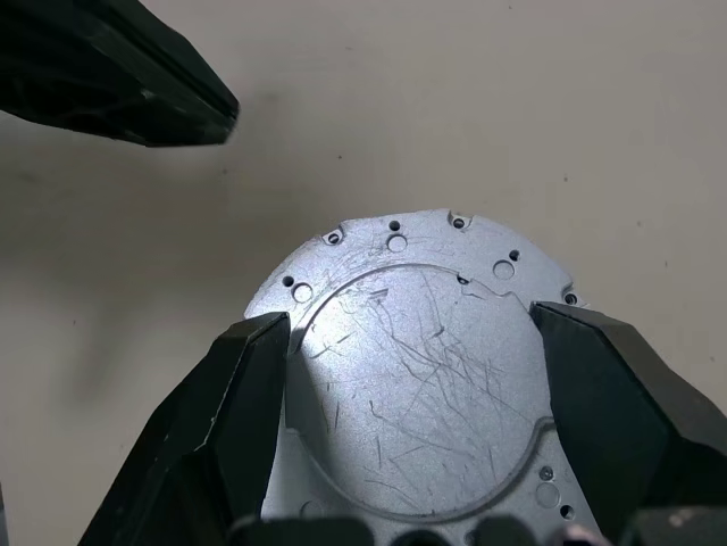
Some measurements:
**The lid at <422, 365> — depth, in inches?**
The lid at <422, 365> appears at a camera distance of 3.7 in.

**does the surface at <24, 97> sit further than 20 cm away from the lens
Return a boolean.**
false

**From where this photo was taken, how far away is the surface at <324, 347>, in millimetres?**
Looking through the camera, the surface at <324, 347> is about 99 mm away.

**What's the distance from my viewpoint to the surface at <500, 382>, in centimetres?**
The surface at <500, 382> is at a depth of 9.2 cm.

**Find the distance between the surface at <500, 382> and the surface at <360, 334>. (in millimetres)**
Between the surface at <500, 382> and the surface at <360, 334>, the distance is 31 mm.

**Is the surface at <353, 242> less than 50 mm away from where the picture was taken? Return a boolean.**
false

